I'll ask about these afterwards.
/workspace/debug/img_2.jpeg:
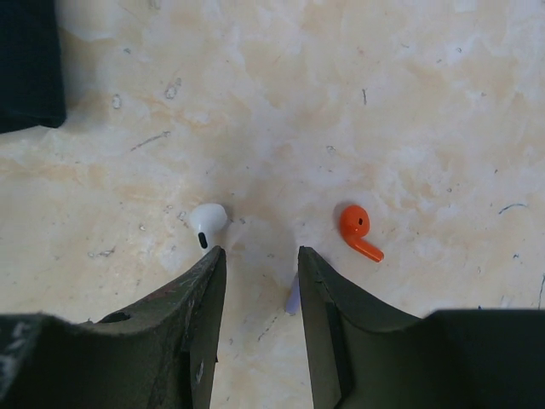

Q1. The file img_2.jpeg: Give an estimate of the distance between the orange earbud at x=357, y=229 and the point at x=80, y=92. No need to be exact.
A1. 14 cm.

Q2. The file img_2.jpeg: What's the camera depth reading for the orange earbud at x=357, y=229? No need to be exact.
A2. 16 cm.

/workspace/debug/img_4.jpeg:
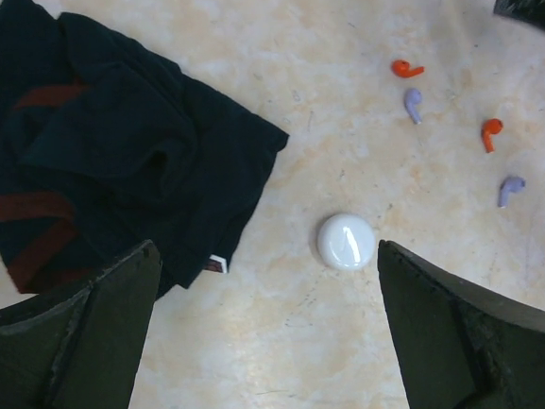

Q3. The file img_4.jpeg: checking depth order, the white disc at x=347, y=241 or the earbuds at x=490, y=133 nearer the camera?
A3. The white disc.

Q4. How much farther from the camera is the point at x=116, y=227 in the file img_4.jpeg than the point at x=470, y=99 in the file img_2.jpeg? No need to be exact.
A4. 8 cm.

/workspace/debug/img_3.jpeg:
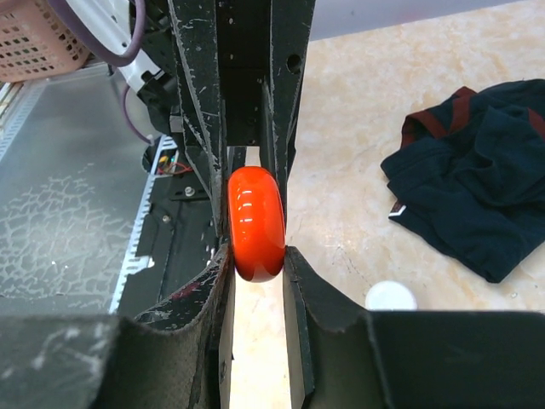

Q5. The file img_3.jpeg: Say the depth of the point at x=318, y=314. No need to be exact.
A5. 8 cm.

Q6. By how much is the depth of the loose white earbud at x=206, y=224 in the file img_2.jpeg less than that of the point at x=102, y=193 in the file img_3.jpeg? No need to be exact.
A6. 36 cm.

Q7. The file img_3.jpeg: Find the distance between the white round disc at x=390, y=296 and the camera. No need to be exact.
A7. 33 cm.

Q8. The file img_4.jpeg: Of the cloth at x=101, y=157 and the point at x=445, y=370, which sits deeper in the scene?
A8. The cloth at x=101, y=157.

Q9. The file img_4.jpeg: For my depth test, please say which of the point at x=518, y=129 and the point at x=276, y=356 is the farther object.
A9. The point at x=518, y=129.

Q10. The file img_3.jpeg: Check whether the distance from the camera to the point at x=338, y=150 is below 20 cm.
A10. No.

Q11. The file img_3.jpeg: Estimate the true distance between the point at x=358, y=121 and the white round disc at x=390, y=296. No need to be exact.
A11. 26 cm.

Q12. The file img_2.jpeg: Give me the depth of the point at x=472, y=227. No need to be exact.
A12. 18 cm.

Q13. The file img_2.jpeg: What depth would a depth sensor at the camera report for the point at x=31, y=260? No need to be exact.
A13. 15 cm.

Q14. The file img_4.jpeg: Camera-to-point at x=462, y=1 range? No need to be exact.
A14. 37 cm.

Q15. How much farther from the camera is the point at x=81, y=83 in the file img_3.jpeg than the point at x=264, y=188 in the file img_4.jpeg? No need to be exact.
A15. 42 cm.

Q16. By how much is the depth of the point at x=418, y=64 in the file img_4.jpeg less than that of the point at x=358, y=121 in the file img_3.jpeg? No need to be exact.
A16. 13 cm.

